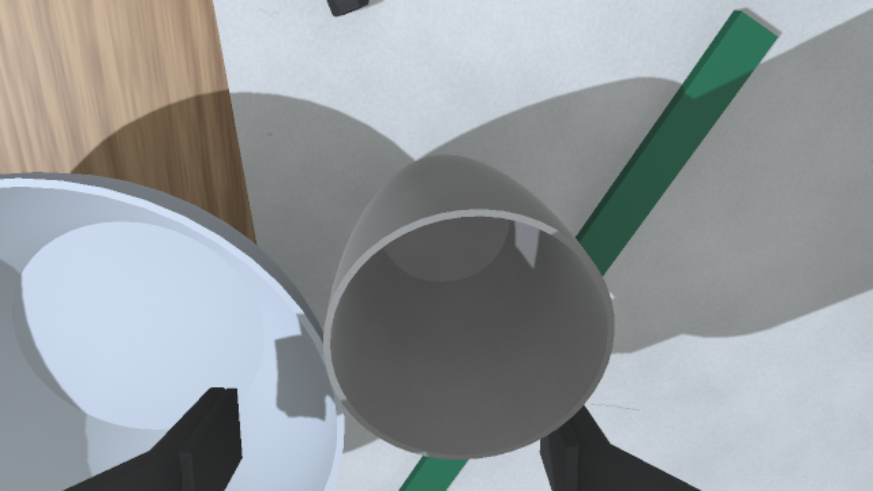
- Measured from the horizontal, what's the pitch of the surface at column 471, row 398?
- About 86°.
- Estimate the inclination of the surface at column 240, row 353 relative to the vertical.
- About 90°.
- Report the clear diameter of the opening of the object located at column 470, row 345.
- About 0.045 meters.
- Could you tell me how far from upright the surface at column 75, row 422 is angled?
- About 45°.
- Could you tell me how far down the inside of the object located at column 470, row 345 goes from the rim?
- About 0.052 meters.
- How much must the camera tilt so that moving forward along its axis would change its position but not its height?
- About 65°.
